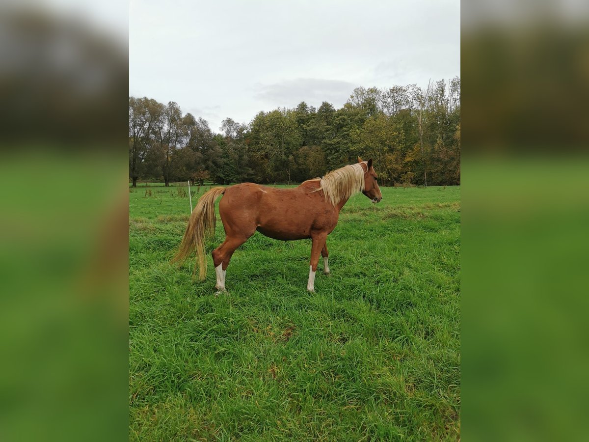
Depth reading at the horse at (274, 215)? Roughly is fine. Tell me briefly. 4.2 m from the camera.
